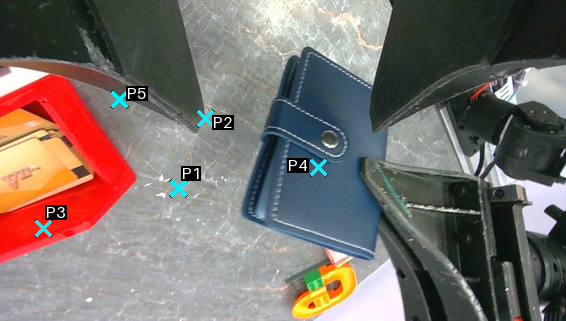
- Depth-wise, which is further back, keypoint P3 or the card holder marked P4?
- keypoint P3
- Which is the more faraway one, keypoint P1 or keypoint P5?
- keypoint P1
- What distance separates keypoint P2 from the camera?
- 32.2 cm
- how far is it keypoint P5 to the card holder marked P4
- 23.0 cm
